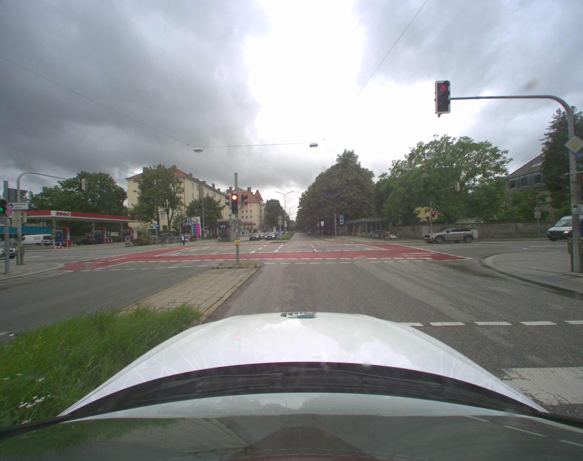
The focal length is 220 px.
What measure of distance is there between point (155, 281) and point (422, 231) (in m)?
28.7

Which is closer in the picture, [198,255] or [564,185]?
[564,185]

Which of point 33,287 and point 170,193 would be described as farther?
point 170,193

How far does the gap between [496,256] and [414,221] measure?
21.4 m

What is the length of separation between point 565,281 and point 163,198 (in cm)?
4770

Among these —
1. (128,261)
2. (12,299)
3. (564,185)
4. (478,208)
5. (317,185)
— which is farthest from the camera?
(317,185)

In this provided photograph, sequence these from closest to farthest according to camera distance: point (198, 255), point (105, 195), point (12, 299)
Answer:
point (12, 299) < point (198, 255) < point (105, 195)

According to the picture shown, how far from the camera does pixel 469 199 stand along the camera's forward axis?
26.7m

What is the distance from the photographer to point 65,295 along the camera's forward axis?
5.87m

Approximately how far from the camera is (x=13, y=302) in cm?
541

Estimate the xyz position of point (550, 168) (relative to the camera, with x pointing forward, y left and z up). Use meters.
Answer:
(31.18, -36.50, 8.59)

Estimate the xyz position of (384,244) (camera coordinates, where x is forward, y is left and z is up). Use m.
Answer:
(20.97, -8.57, -1.45)

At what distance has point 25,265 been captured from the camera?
12274 mm

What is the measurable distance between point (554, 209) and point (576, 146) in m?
40.8

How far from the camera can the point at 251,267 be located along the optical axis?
8791 millimetres

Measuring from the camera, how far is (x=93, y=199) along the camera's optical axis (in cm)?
5566

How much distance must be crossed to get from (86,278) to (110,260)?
7.05 meters

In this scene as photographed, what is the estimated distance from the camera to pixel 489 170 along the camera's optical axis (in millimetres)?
27156

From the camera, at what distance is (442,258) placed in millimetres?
10728

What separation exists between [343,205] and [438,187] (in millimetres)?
21572

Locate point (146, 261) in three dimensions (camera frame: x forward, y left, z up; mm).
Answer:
(12955, 8845, -1892)

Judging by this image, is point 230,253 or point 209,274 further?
point 230,253

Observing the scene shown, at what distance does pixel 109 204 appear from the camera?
59.0 m
